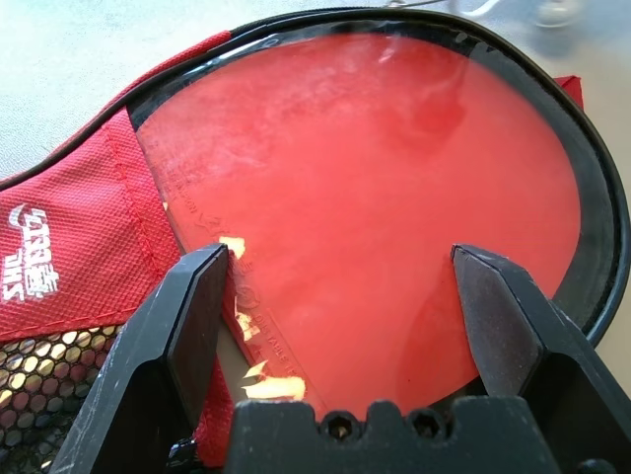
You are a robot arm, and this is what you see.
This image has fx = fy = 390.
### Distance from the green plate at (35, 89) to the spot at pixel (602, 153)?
I can't tell, because I don't see any green plate.

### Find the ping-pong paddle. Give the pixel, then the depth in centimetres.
(376, 198), 14.2 cm

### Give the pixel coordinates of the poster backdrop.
I don't see any poster backdrop in this image.

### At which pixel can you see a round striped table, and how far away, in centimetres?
The camera can't see the round striped table from here.

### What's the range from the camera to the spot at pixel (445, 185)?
Roughly 14.6 cm from the viewpoint.

